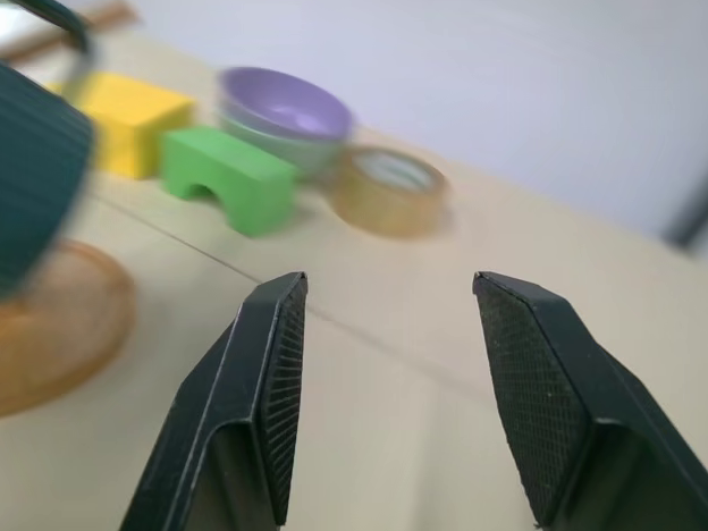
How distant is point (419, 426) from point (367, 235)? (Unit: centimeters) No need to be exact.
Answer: It comes to 21 centimeters.
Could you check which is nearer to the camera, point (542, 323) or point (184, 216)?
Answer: Point (542, 323) is the nearer one.
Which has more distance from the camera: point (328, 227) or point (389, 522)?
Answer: Point (328, 227) is the more distant one.
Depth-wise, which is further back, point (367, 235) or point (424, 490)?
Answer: Point (367, 235).
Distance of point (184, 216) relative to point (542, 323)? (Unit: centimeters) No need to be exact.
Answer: Around 34 centimeters, point to point.
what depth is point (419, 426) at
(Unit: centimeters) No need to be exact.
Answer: The camera is 25 centimeters from point (419, 426).
